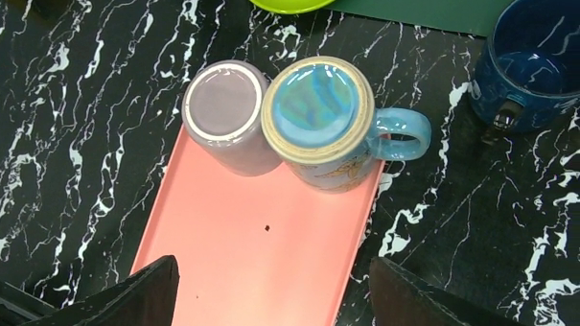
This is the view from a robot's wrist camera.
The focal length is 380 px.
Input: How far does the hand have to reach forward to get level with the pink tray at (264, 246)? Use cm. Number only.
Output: 14.2
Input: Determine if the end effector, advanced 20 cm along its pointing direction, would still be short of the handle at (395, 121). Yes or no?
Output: No
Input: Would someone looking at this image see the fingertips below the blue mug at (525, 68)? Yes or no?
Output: Yes
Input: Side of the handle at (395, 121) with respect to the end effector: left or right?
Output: right
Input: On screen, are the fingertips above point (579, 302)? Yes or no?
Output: Yes
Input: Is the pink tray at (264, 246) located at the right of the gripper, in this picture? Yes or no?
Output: No
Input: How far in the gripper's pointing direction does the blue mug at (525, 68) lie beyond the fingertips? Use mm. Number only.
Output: 241
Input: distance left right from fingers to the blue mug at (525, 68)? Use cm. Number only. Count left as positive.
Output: -23.1
